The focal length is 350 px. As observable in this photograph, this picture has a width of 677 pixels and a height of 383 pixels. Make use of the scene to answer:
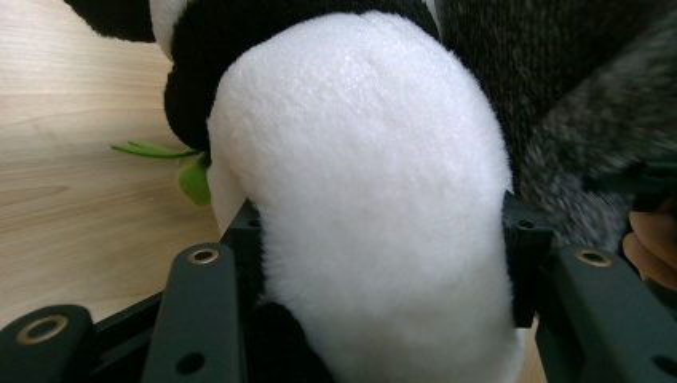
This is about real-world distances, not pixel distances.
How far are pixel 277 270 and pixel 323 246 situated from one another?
0.040ft

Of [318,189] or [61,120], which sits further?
[61,120]

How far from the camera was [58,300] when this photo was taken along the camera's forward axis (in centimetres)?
15.0

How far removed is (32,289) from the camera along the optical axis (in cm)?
14.8

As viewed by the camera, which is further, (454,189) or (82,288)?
(82,288)

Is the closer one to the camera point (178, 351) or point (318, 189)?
point (178, 351)

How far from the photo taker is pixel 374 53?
0.08m

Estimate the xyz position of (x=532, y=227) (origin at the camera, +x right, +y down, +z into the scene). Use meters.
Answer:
(0.043, 0.008, 0.076)

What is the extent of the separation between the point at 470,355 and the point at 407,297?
0.02m

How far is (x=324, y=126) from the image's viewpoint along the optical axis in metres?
0.08

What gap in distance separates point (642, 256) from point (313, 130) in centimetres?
22.5

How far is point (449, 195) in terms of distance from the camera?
76 millimetres

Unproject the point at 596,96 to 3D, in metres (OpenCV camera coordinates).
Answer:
(0.083, -0.031, 0.110)

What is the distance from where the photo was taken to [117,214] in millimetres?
187

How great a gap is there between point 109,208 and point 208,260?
6.01 inches

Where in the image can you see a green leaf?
[190, 176]

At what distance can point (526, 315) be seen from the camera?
0.08 meters

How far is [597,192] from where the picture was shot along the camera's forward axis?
0.14 meters
